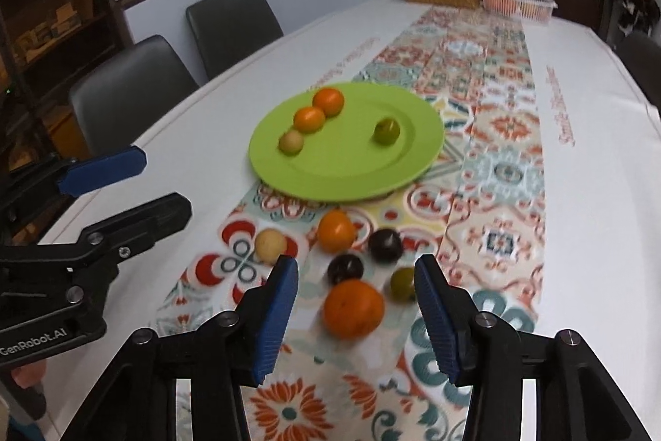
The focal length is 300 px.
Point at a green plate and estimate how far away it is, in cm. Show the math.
Pixel: (339, 164)
Endpoints: (250, 142), (443, 142)
Apparent size = 443 − 250 = 193 px
Real size ≈ 21.7 cm
Distance from the camera = focal length × real size ÷ apparent size = 300 × 21.7 ÷ 193 = 33.7 cm
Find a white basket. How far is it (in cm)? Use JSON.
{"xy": [505, 0], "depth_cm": 74.2}
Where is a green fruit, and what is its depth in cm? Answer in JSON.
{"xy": [401, 281], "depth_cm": 19.9}
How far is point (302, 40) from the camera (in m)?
0.669
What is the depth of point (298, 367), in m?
0.178
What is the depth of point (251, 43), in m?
1.047
